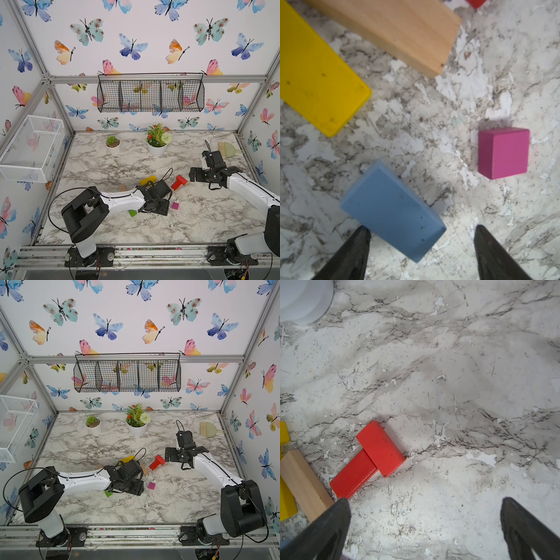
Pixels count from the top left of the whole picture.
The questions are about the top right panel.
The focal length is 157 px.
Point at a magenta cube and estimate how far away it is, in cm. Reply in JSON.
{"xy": [504, 153], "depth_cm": 10.3}
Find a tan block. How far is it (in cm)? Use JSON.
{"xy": [394, 32], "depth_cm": 7.5}
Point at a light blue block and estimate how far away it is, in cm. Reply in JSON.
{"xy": [391, 208], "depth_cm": 8.6}
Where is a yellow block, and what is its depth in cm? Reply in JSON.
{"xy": [284, 61], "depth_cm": 6.6}
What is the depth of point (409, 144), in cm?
10.2
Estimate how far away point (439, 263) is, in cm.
12.6
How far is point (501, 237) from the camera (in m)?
0.14
